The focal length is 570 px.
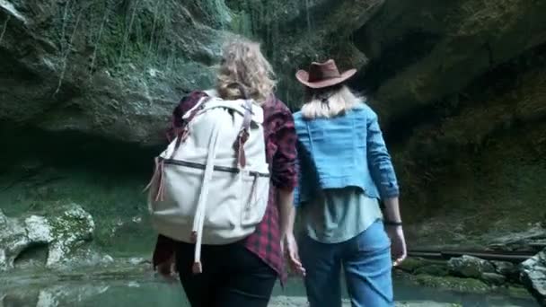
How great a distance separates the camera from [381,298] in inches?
80.2

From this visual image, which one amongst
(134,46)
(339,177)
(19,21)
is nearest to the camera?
(339,177)

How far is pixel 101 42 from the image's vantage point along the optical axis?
7.53 meters

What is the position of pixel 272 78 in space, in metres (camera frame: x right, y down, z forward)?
(0.00, -0.27, 2.04)

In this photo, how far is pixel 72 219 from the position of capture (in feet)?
26.2

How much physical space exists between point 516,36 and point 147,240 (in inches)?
234

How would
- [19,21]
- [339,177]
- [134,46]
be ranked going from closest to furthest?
[339,177] < [19,21] < [134,46]

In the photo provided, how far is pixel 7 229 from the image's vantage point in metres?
7.07

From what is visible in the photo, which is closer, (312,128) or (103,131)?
(312,128)

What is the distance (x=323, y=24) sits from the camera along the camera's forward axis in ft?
26.8

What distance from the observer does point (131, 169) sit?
9047 millimetres

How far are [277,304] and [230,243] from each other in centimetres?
251

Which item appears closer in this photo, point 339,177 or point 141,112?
point 339,177

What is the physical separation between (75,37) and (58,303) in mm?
3873

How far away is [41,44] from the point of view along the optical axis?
23.2 feet

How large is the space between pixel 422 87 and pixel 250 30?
2691 millimetres

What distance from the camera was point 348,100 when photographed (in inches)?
87.4

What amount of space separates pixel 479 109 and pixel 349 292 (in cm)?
696

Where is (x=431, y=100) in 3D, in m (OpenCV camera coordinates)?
(2.37, -0.79, 8.54)

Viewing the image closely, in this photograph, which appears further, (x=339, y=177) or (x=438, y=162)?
(x=438, y=162)

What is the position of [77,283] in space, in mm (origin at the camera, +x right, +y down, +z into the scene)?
(-1929, 1282, 5629)

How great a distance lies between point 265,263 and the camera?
157 cm

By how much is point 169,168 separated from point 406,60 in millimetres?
7212
